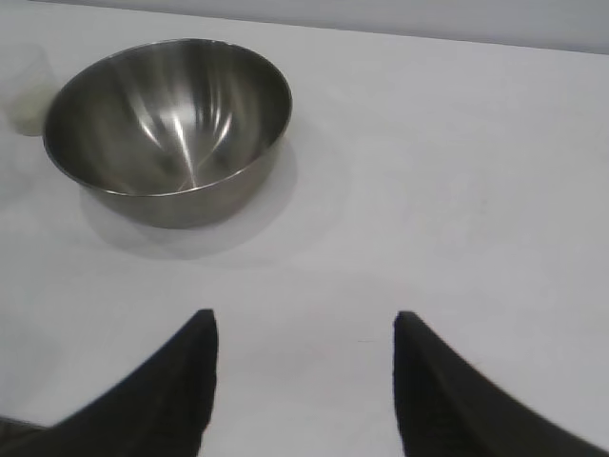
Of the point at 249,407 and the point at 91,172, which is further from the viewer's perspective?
the point at 91,172

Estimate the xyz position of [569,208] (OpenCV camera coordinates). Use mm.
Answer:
(232, -9, 437)

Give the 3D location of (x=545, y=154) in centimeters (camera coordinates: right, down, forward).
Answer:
(23.4, -6.2, 48.4)

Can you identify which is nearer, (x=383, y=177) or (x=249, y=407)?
(x=249, y=407)

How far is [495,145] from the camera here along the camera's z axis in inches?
19.49

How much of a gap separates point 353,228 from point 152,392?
34.9 centimetres

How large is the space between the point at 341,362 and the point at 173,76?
12.95 inches

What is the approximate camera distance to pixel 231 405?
0.33 metres

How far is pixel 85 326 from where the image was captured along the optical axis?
367 millimetres

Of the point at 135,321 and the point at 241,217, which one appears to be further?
the point at 241,217

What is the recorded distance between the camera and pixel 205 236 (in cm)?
42.2

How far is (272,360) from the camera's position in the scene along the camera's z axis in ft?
1.14

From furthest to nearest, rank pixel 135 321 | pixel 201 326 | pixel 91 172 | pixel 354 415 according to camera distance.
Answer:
1. pixel 91 172
2. pixel 135 321
3. pixel 354 415
4. pixel 201 326

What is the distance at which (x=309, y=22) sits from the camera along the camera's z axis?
2.369 feet

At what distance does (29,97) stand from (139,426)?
596mm

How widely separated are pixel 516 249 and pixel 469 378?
1.141ft

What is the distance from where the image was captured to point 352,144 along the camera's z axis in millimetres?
502

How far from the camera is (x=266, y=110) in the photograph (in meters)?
0.47

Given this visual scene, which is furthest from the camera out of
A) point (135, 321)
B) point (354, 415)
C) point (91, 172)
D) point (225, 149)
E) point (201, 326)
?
point (225, 149)

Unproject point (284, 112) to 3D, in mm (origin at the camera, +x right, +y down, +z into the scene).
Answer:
(-19, -91, 420)

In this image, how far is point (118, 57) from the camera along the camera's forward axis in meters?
0.47

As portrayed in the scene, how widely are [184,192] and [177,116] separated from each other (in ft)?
0.58

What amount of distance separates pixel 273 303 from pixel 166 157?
19.9 cm
